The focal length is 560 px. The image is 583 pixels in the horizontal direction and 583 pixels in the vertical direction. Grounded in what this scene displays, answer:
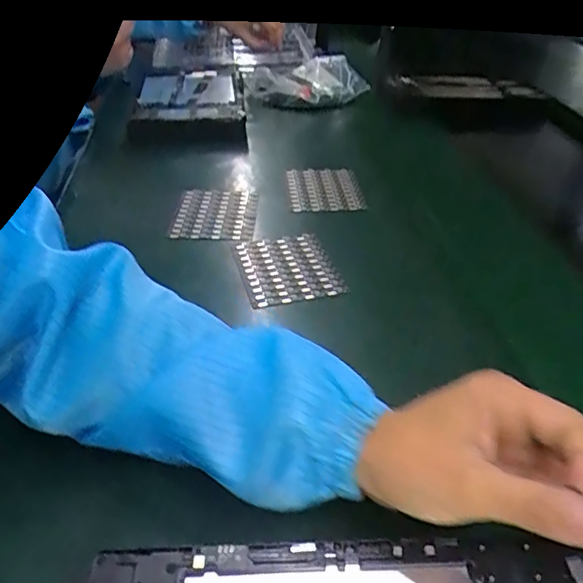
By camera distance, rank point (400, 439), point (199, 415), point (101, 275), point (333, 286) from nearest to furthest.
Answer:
point (400, 439) → point (199, 415) → point (101, 275) → point (333, 286)

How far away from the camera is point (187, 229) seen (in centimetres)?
54.6

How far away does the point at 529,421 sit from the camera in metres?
0.251

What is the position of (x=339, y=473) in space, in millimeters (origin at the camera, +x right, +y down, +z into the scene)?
(24, 89, 273)

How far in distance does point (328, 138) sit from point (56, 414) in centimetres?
65.3

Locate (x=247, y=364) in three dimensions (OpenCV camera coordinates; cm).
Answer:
(-2.4, 3.9, 29.9)

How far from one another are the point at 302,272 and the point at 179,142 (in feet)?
1.237

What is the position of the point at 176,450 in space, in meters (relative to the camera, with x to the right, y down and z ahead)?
(-0.061, 0.085, 0.298)

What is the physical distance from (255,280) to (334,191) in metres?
0.214

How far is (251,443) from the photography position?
0.276 meters

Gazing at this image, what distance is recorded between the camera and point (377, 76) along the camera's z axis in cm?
95.5

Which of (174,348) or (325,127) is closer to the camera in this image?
(174,348)

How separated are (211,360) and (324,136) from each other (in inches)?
24.77

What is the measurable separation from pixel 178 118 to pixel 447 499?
666 mm

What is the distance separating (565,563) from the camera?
259mm

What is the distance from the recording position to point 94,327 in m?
0.322

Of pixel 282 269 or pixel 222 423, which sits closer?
pixel 222 423

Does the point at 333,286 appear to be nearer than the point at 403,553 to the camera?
No

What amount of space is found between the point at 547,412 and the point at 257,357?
144mm

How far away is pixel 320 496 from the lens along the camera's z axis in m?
0.287

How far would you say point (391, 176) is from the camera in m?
0.971

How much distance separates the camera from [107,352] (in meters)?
0.316

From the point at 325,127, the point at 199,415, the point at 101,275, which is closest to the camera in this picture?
the point at 199,415
